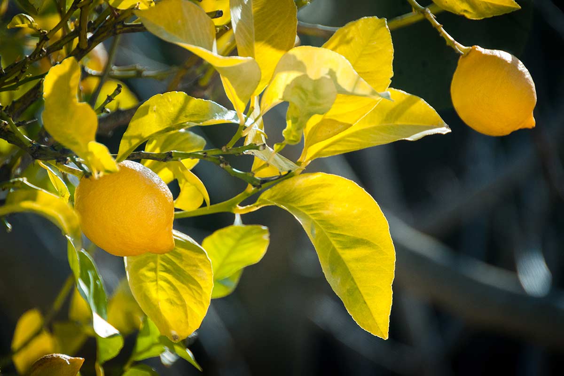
Estimate the true distance between the surface at (x=273, y=32) and the sunlit leaf at (x=344, y=241). In millimetres, please. A rough figure will do.
Around 153 millimetres.
i need the depth for the sunlit leaf at (x=344, y=241)
In millimetres, please. A rough figure will do.
Around 544 millimetres.
Quick check: how far is the ripe lemon at (x=126, y=211) from the surface at (x=207, y=40), in millimetres? A rough figure will do.
Around 122 millimetres.
Please report the distance between the lens and the ripe lemon at (x=126, y=211). In millimetres, please. A rough figure will do.
Around 511 millimetres.
dist the surface at (x=140, y=231) to the surface at (x=182, y=31), in millimetres? A rough figure will do.
Around 132 millimetres.
Give the depth of the surface at (x=207, y=40) relative to the camera. In millimetres, please. A rough figure will do.
Around 494 millimetres.
